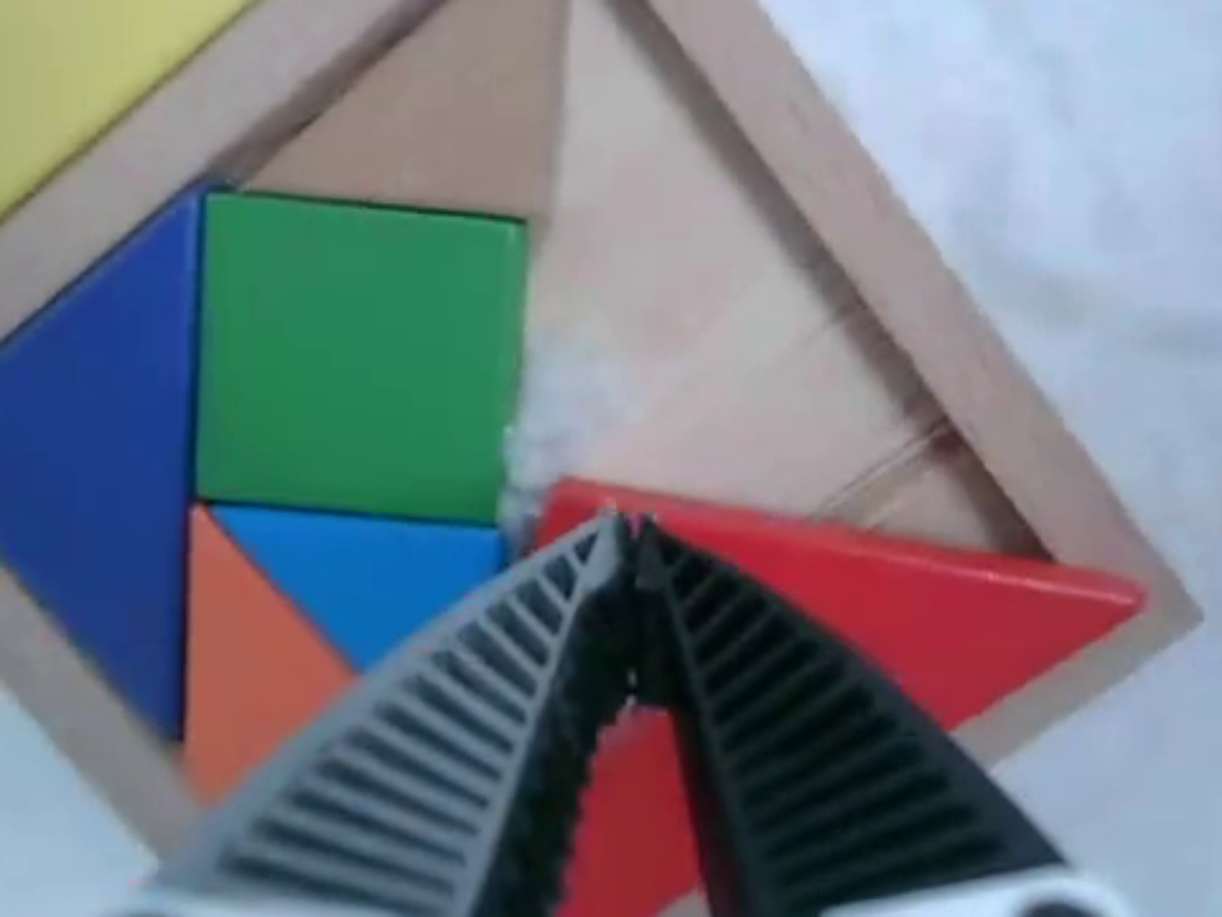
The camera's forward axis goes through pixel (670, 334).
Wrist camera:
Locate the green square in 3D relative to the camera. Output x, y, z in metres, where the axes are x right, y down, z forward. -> (-0.035, -0.001, 0.130)
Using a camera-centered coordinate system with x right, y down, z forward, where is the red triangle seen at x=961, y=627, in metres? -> (0.033, 0.034, 0.134)
